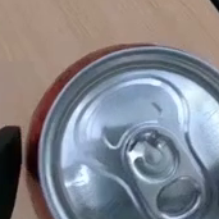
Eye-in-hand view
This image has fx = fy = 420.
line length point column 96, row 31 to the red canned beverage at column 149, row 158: 14.1 cm
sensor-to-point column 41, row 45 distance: 22.8 cm
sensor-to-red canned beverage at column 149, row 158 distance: 10.3 cm
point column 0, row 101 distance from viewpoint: 22.3 cm
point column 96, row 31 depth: 23.1 cm
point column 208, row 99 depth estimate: 10.6 cm
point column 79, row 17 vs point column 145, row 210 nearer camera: Point column 145, row 210
